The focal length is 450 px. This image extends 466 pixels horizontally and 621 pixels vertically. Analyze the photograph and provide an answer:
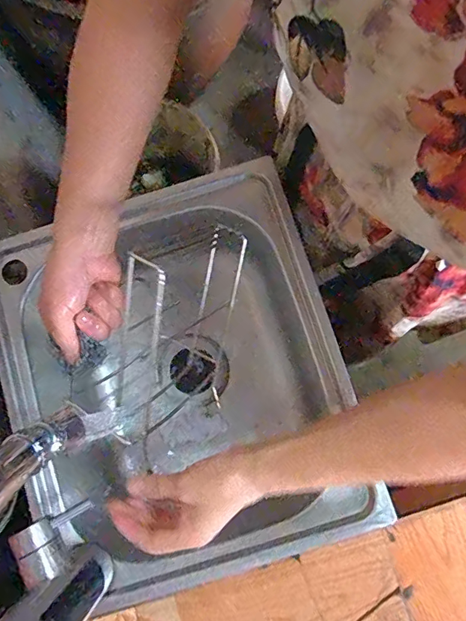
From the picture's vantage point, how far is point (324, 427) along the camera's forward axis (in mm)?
380

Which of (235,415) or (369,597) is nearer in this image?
(369,597)

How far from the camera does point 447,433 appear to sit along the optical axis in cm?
31.8

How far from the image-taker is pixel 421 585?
1.649 ft

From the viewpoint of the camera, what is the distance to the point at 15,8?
83.7 cm

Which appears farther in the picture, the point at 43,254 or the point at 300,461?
the point at 43,254

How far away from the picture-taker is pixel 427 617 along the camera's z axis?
1.629ft

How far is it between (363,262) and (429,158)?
0.245m

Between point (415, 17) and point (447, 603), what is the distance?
0.564 m

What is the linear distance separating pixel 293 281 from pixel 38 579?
15.56 inches

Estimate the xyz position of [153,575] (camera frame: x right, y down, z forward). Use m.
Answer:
(-0.086, 0.283, 0.492)

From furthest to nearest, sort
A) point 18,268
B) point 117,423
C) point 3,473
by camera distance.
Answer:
point 117,423
point 18,268
point 3,473

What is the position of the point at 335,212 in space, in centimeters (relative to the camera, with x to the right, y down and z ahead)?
(10.6, -10.2, 46.2)

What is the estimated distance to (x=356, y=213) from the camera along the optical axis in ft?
1.444

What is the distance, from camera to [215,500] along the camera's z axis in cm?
38.9

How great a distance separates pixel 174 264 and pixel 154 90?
235 mm

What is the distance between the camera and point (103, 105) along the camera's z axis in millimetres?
369

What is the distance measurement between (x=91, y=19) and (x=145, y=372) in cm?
46.9

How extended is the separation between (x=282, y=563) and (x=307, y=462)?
21.0 cm

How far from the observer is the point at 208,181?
543 mm

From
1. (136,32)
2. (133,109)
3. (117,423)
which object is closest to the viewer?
(136,32)

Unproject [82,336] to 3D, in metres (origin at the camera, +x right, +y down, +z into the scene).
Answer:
(-0.147, 0.025, 0.442)

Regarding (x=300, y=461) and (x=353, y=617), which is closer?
(x=300, y=461)
